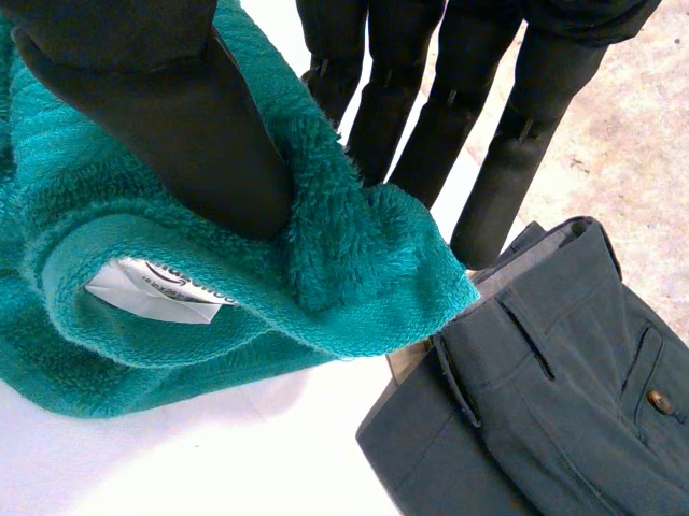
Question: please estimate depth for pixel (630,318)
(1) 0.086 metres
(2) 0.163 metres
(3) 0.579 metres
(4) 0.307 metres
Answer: 4

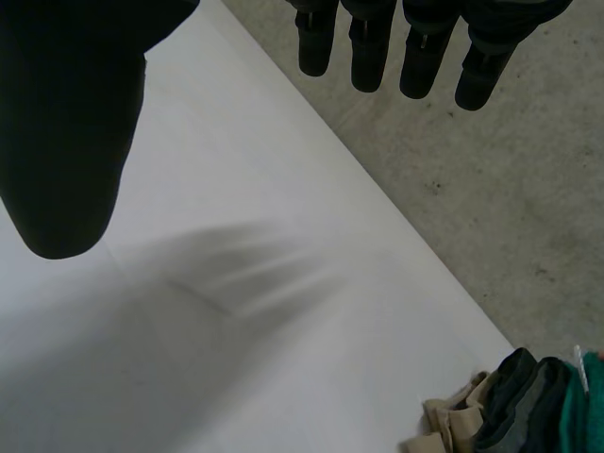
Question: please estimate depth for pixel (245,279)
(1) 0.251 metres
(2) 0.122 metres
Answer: 1

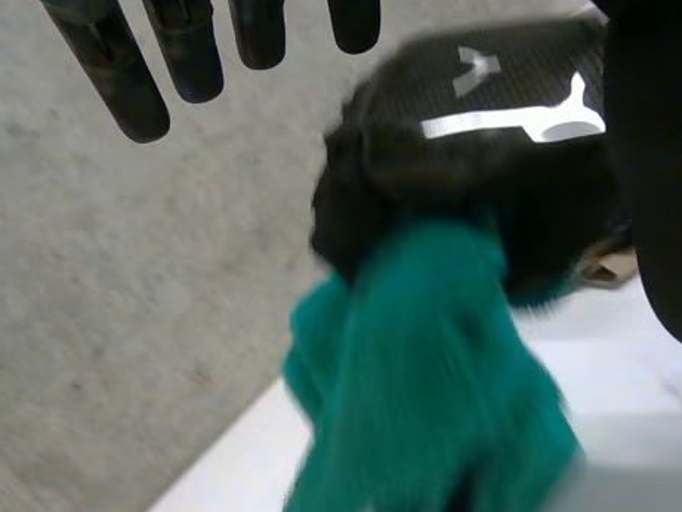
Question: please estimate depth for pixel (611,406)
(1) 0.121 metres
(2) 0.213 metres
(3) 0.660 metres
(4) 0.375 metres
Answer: 4

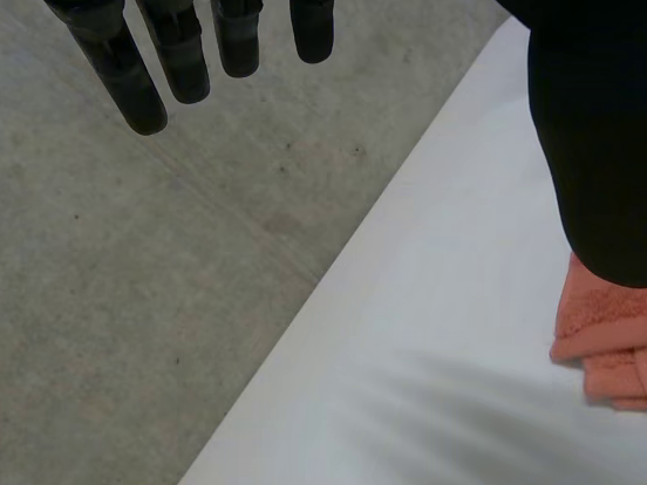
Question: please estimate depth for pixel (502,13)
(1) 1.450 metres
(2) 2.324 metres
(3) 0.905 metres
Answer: 3

